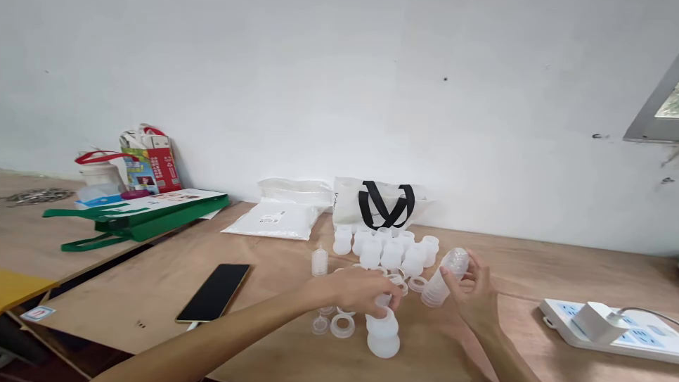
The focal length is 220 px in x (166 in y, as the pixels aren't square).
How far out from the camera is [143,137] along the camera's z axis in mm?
818

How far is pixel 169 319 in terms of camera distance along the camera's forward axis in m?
0.426

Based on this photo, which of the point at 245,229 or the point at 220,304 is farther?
the point at 245,229

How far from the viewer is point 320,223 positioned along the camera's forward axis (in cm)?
78.9

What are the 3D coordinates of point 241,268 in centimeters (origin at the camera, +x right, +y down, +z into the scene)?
(-23.7, 24.7, 55.0)

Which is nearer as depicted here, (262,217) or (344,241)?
(344,241)

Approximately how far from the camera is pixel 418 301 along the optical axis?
1.560ft

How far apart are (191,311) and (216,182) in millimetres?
649

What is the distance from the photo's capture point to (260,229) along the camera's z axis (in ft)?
2.270

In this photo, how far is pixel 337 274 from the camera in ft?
1.074

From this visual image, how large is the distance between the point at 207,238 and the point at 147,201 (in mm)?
278

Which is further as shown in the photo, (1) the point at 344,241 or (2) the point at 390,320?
(1) the point at 344,241

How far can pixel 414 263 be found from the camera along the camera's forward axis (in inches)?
21.29

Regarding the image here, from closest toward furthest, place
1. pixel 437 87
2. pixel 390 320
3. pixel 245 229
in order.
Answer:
pixel 390 320, pixel 437 87, pixel 245 229

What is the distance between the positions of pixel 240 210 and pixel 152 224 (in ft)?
0.838

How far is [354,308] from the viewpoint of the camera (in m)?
0.305

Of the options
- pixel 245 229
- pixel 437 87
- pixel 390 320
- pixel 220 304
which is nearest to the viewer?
pixel 390 320

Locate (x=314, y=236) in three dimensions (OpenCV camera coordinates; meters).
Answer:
(-0.076, 0.190, 0.705)

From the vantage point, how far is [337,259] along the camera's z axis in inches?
23.71

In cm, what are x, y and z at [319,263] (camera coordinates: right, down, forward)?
(-4.5, 21.8, 51.3)

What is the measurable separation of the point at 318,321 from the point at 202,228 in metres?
0.544

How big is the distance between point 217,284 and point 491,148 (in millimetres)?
836

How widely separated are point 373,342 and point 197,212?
739mm
